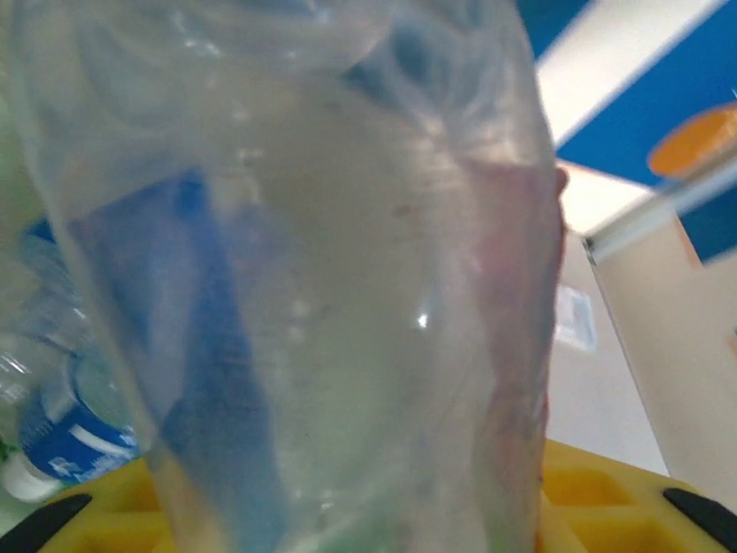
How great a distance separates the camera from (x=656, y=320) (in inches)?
29.98

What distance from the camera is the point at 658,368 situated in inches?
29.55

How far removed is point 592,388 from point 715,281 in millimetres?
260

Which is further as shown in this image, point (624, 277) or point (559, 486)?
point (624, 277)

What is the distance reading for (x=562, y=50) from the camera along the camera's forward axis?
19.21 inches

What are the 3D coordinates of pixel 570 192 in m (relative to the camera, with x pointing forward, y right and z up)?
(0.737, 0.329, 0.135)

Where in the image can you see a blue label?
(203,334)

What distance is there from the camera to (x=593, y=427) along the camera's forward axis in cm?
62.5

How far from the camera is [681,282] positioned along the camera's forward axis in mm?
735

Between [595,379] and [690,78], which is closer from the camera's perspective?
[690,78]

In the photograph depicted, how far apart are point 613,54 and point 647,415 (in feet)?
1.71

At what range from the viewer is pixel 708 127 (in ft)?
2.06

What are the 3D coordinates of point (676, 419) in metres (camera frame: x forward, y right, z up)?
(0.715, 0.491, -0.230)

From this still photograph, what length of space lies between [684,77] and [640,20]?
0.419 feet

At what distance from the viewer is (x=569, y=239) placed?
0.81 m

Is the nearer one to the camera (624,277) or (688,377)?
(688,377)

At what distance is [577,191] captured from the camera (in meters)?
0.73

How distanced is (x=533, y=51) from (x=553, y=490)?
52.6cm
